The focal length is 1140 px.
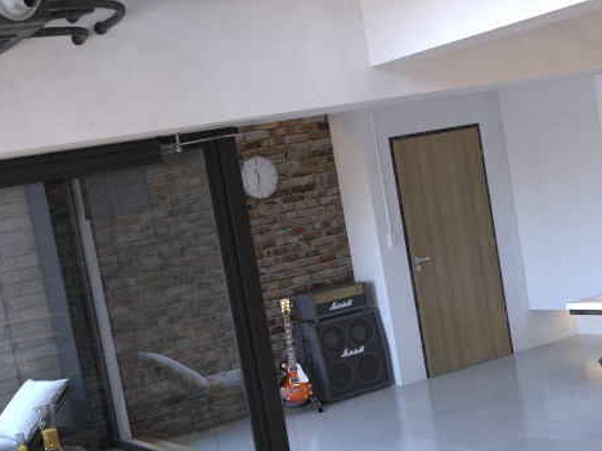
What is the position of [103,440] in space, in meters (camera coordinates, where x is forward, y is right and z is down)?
(5.99, -1.05, 1.14)

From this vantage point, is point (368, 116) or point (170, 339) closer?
point (170, 339)

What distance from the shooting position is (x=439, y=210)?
33.1 ft

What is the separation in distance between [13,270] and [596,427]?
12.7 feet

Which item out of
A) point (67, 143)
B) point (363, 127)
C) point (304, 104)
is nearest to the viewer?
point (67, 143)

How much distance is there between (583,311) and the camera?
6.76 meters

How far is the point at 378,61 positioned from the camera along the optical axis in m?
5.94

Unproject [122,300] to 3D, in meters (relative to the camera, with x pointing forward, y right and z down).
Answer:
(6.02, -0.94, 0.40)

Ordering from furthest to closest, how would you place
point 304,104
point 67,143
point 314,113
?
1. point 314,113
2. point 304,104
3. point 67,143

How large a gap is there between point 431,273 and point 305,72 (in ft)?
14.9

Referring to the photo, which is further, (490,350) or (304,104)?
(490,350)

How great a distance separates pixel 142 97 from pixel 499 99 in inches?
228

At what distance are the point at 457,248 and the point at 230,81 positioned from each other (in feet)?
16.4

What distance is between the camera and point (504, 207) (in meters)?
10.5

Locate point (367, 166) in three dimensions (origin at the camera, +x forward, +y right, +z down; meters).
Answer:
(9.75, 0.56, -0.50)

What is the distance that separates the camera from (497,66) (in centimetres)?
644

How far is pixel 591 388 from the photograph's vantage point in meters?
8.50

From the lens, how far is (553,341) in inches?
423

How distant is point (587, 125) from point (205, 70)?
5018 mm

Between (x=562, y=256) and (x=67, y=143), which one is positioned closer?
(x=67, y=143)

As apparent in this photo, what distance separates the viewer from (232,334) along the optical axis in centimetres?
616

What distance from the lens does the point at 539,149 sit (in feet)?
33.3

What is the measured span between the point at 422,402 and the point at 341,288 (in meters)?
1.30
